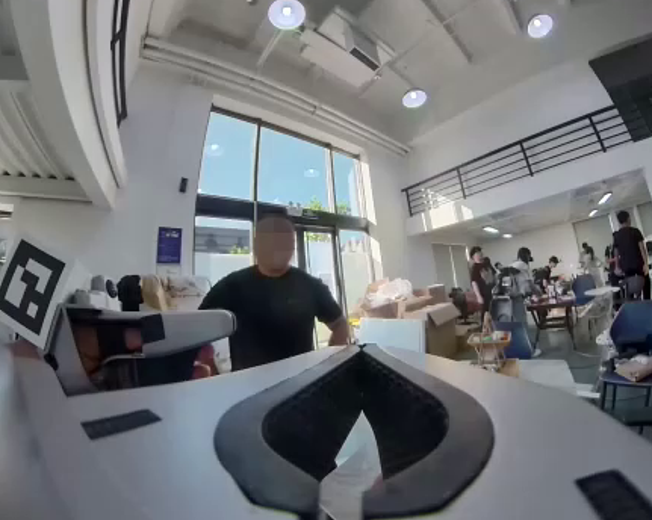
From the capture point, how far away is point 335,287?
14.096ft

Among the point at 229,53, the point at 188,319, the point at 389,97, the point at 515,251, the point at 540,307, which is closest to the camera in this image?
the point at 188,319

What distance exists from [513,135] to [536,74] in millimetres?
1517

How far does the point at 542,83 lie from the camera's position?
8.255 ft

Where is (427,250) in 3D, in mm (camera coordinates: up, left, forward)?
(232, -2743, 5819)

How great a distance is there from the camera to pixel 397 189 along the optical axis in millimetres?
5419

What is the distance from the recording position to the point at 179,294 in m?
2.42

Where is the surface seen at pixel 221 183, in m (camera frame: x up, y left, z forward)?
(1.148, 1.657, 3.383)

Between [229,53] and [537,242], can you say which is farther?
[537,242]

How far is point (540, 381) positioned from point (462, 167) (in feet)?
15.96

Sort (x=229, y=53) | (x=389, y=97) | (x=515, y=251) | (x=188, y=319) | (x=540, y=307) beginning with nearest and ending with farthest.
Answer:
1. (x=188, y=319)
2. (x=540, y=307)
3. (x=229, y=53)
4. (x=389, y=97)
5. (x=515, y=251)

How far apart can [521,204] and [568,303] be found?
2.21 meters

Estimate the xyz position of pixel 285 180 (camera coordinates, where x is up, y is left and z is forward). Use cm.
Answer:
(142.7, 77.2, 403.8)

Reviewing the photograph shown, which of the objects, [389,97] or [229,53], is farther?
[389,97]

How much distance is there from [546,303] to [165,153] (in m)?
5.50

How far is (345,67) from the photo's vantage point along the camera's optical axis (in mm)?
3281

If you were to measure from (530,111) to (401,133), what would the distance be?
3.25 m

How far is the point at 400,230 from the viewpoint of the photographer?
5.25 m

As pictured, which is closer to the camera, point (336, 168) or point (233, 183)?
point (233, 183)

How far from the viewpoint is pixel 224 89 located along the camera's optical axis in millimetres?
3165

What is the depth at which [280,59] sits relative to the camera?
3.60 m

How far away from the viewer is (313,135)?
4.35 meters

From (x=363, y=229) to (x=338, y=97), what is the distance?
3094 mm
